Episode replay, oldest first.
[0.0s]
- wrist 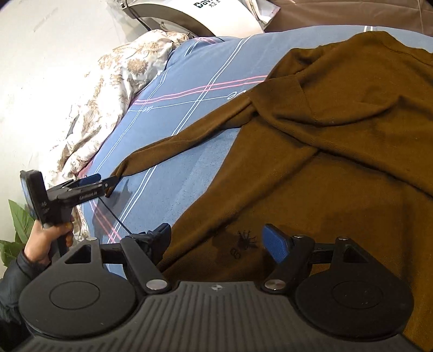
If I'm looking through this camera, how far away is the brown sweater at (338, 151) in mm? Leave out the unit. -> 146
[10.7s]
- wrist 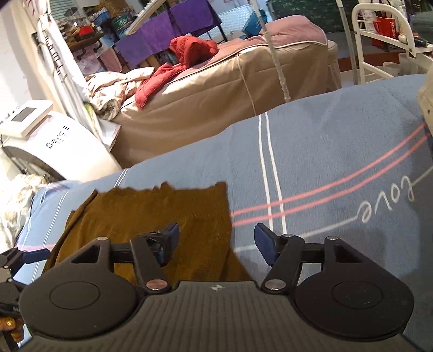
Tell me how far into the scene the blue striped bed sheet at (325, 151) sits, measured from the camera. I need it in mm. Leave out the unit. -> 205
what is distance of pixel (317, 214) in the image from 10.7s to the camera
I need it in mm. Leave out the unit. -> 167
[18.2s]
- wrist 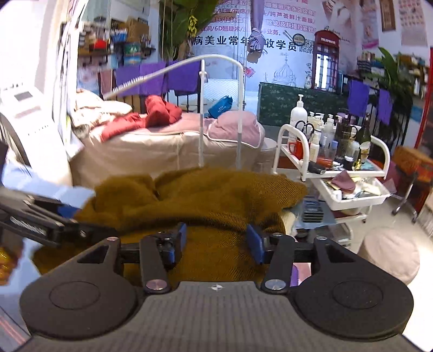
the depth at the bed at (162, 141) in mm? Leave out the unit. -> 1035
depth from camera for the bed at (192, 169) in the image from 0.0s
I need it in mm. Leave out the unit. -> 255
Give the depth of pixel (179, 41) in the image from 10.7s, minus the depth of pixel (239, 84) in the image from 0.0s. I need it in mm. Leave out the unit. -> 509
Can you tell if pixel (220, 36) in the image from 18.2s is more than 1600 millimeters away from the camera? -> yes
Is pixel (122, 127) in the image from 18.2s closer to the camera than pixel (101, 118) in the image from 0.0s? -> no
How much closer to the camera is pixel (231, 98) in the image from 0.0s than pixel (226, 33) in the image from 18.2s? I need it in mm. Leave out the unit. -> 2484
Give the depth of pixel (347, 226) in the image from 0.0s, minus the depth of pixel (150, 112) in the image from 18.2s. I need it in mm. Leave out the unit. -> -943
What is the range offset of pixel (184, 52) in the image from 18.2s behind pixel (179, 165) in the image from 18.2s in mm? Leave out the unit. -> 1558
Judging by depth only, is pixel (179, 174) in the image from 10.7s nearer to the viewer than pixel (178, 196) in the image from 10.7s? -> no
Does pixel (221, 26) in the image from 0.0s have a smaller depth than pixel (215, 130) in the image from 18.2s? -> yes
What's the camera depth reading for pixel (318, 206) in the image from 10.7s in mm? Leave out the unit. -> 171
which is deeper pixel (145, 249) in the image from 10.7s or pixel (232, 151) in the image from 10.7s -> pixel (232, 151) in the image from 10.7s
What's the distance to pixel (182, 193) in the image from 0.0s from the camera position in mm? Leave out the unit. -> 243
